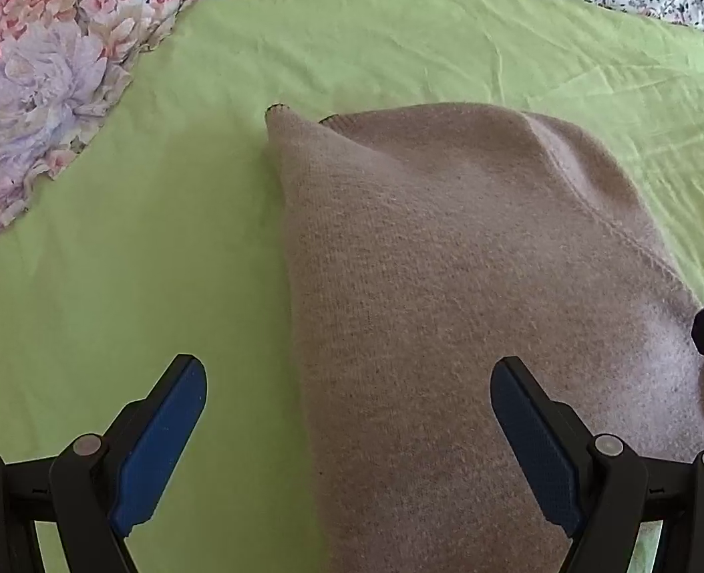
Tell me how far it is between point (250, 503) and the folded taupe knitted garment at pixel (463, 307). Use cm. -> They're about 13.9 centimetres apart.
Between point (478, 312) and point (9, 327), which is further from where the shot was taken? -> The more distant is point (9, 327).
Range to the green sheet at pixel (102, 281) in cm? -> I'd estimate 25.6 centimetres.
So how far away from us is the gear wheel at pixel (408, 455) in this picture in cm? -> I don't see the gear wheel anywhere in the frame.
